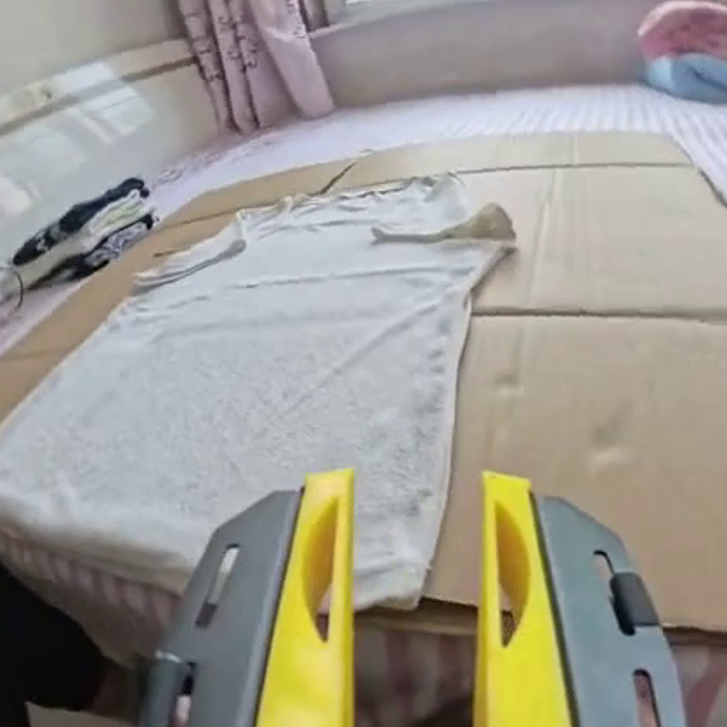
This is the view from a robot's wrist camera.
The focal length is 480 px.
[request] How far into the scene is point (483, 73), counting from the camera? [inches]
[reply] That's 94.4in.
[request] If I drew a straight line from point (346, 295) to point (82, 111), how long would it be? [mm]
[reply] That's roughly 2229mm.
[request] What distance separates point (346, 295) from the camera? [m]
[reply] Roughly 0.642m.
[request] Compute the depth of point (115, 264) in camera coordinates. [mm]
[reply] About 1285mm from the camera.
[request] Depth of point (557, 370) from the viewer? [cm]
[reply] Estimated at 43.3cm.
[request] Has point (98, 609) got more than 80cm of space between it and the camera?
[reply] no
